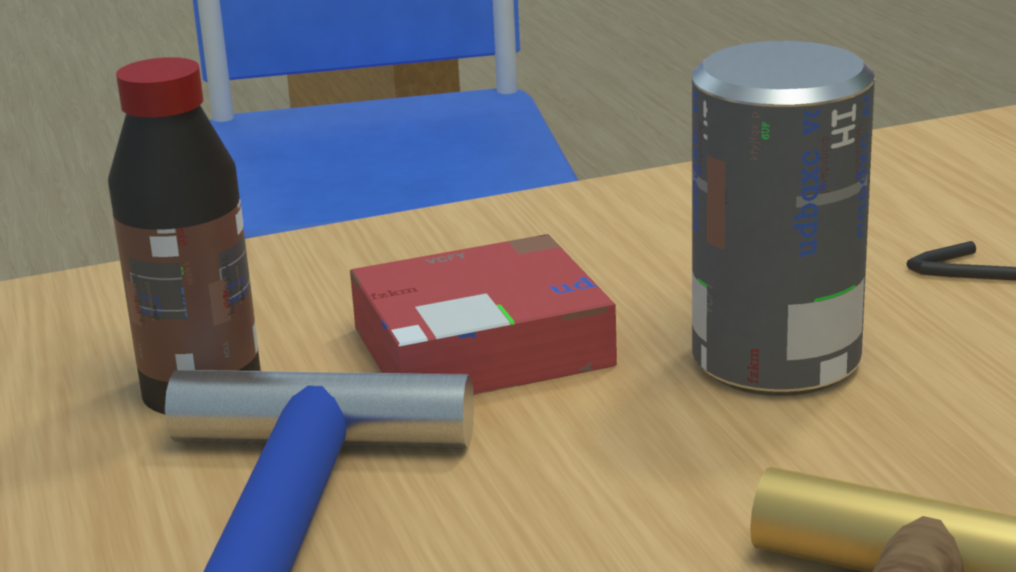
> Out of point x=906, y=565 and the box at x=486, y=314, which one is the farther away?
The box at x=486, y=314
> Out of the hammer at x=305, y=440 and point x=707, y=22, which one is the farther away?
Point x=707, y=22
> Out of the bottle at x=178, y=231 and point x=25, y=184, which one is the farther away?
Point x=25, y=184
